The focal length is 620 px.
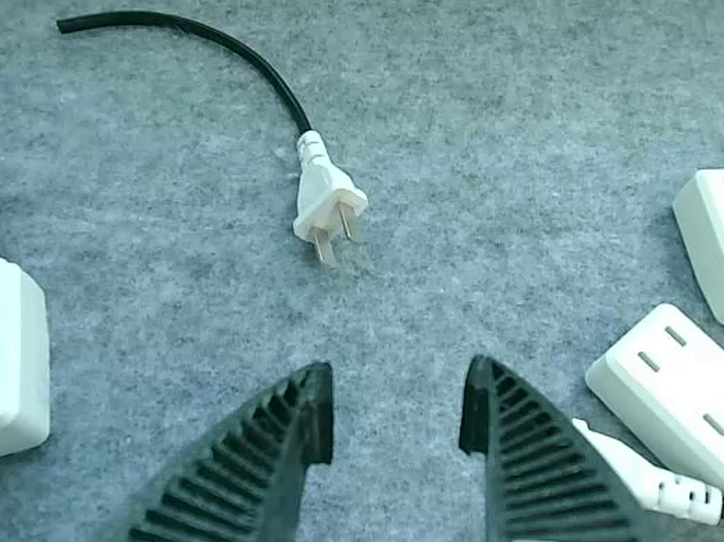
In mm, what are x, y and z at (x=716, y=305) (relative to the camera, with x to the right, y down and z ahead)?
(110, 11, 191)

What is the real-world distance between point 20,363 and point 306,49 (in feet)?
0.490

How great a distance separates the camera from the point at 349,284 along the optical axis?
0.197 metres

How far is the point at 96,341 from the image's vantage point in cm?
18.6

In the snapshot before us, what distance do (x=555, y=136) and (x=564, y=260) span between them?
0.172 ft

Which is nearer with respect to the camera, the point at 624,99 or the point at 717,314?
the point at 717,314

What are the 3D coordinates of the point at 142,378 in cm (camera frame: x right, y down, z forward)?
(-6.2, 3.0, 18.1)

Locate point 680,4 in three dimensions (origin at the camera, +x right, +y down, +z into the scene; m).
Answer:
(0.138, -0.116, 0.264)

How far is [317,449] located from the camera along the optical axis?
4.58 inches

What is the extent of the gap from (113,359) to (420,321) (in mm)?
90

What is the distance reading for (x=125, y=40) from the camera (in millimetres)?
240

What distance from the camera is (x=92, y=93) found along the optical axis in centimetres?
22.7

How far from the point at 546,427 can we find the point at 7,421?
12.9cm

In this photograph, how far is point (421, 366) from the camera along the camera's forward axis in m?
0.185

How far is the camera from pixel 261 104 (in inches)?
9.03

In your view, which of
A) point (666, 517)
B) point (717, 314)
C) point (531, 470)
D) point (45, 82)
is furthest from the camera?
point (45, 82)

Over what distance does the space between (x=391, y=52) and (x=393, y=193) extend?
0.068 m

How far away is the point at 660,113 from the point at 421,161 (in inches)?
3.83

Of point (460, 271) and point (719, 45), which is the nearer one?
point (460, 271)

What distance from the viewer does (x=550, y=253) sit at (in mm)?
205

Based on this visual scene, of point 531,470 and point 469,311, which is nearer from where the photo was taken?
point 531,470

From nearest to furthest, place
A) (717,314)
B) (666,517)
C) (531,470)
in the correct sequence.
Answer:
(531,470) < (666,517) < (717,314)

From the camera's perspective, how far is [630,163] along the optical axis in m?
0.224
